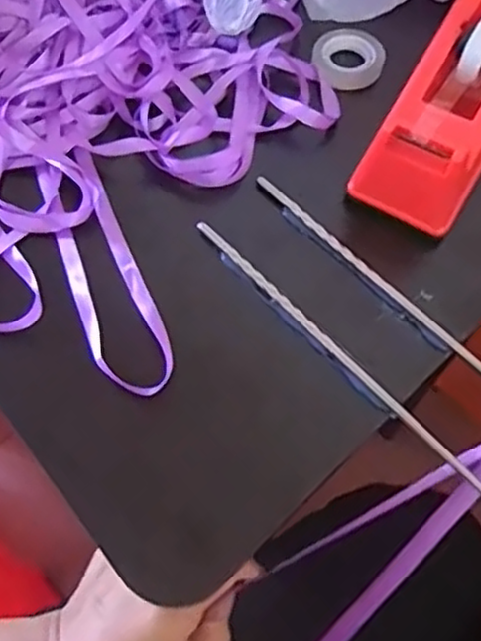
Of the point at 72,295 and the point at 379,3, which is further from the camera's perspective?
the point at 379,3

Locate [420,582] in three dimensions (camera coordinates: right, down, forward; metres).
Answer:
(0.127, 0.186, 0.574)

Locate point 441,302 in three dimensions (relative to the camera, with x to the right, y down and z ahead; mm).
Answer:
(108, -14, 398)

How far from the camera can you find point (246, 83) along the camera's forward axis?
454mm

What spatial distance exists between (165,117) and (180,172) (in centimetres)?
4.6

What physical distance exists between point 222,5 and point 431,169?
0.17 metres

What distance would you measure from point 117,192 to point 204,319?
0.348 feet

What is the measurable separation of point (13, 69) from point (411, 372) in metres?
0.32

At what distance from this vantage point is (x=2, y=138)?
0.42 metres

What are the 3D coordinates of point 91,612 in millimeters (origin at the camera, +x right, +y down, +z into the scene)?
(-83, 154, 397)

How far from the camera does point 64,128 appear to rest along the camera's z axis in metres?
0.42

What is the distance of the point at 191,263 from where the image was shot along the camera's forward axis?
40.5 cm

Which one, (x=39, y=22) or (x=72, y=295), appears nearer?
(x=72, y=295)

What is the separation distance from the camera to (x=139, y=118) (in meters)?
0.43

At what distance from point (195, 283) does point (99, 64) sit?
163 mm

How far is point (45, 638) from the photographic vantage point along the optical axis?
40.5cm

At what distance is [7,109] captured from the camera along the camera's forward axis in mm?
414

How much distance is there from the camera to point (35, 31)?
0.43 m

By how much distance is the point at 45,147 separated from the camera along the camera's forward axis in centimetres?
42.6

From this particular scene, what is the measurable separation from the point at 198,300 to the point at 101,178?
109mm

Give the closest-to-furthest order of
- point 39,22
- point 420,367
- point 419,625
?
point 420,367
point 39,22
point 419,625

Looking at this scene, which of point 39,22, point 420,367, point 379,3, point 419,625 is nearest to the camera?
point 420,367

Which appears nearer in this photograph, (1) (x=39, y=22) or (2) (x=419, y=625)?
(1) (x=39, y=22)
